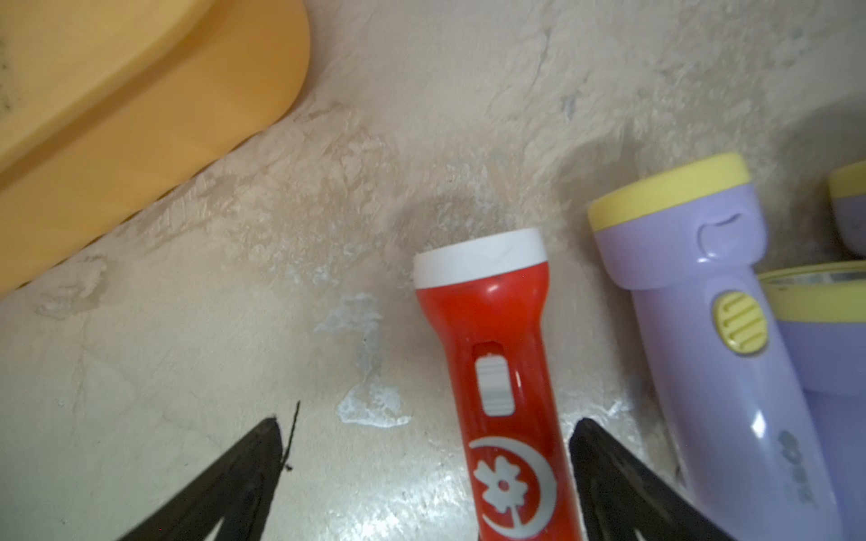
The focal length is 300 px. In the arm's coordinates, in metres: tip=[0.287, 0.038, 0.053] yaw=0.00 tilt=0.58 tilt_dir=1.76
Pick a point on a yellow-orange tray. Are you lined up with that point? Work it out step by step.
Yellow-orange tray: at (116, 118)
Spot straight below the gripper: (441, 400)
Offset right in the image ≈ -0.101 m
Offset up in the image ≈ 0.095 m
Image right, in the arm's axes = (cos(yaw), sin(yaw)) = (cos(0.00), sin(0.00)) = (1.000, 0.000)
Image up, in the arm's axes = (-sin(yaw), cos(yaw)) = (0.000, 1.000)
Move = offset right × image right + offset up × image up = -0.101 × (1.000, 0.000) + 0.095 × (0.000, 1.000) = (-0.101, 0.095) m
Target = tip + move = (0.287, 0.038) + (-0.101, 0.095) = (0.186, 0.133) m
Length of the move = √((-0.101)² + 0.095²) = 0.139 m
Lined up (within 0.02 m)? 0.139 ≥ 0.02, so no
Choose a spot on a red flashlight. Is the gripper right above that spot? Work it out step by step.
Red flashlight: at (495, 356)
Spot straight below the gripper: (441, 400)
Offset right in the image ≈ 0.021 m
Offset up in the image ≈ 0.026 m
Image right, in the arm's axes = (cos(yaw), sin(yaw)) = (cos(0.00), sin(0.00)) = (1.000, 0.000)
Image up, in the arm's axes = (-sin(yaw), cos(yaw)) = (0.000, 1.000)
Move = offset right × image right + offset up × image up = 0.021 × (1.000, 0.000) + 0.026 × (0.000, 1.000) = (0.021, 0.026) m
Target = tip + move = (0.287, 0.038) + (0.021, 0.026) = (0.308, 0.064) m
Length of the move = √(0.021² + 0.026²) = 0.033 m
Lined up (within 0.02 m)? 0.033 ≥ 0.02, so no
